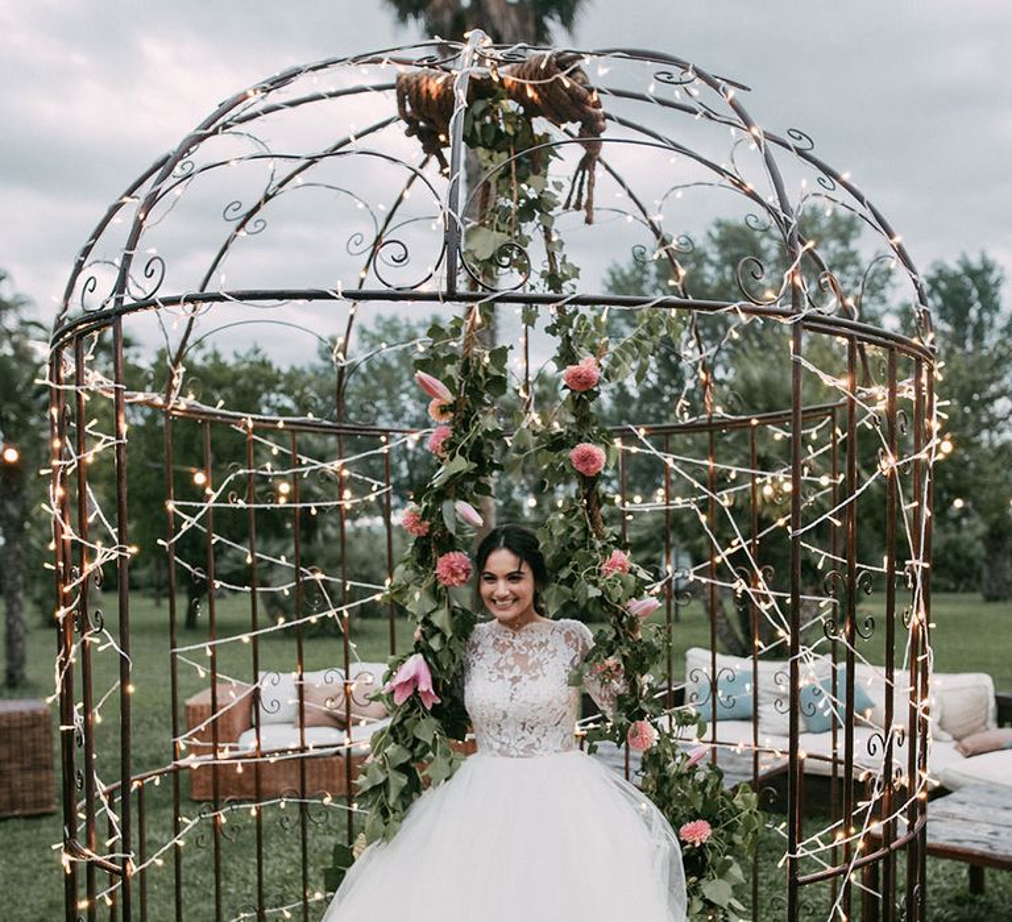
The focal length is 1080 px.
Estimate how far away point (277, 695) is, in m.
7.719
